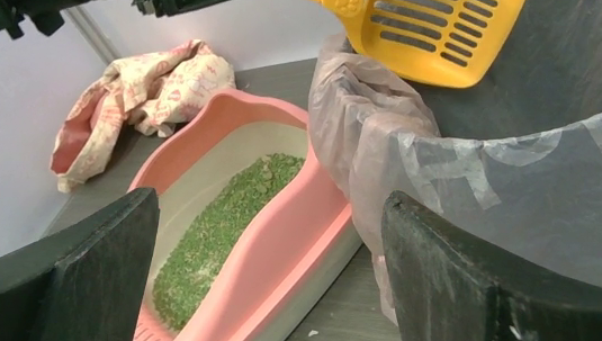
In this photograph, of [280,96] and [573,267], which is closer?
[573,267]

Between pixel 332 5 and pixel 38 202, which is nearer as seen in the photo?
pixel 332 5

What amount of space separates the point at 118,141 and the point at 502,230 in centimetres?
87.8

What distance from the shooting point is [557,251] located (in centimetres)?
27.1

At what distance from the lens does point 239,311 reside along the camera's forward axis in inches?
17.72

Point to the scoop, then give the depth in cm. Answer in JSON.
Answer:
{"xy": [430, 5], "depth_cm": 35.5}

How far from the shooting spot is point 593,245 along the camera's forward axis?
0.27m

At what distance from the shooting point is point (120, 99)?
927 millimetres

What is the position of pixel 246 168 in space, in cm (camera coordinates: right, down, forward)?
(-7.9, -0.4, 70.9)

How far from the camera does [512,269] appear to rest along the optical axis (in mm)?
89

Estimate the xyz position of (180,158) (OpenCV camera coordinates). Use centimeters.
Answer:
(-16.2, -1.7, 64.9)

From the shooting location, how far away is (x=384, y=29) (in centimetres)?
36.4

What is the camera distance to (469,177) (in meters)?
0.26

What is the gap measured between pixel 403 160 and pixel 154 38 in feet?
2.90

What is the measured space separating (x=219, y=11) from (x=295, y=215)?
0.59m

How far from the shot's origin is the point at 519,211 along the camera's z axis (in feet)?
0.84

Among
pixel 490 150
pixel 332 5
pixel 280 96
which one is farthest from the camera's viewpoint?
pixel 280 96

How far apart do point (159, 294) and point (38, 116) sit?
0.54 metres
